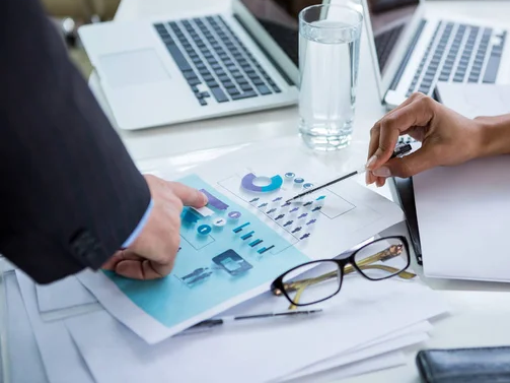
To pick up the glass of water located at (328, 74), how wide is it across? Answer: Approximately 0.058m
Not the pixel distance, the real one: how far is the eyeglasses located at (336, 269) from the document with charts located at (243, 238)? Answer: Approximately 0.089m
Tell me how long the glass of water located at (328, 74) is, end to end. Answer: Approximately 0.148m
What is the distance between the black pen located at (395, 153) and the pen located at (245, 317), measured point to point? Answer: Approximately 0.247m
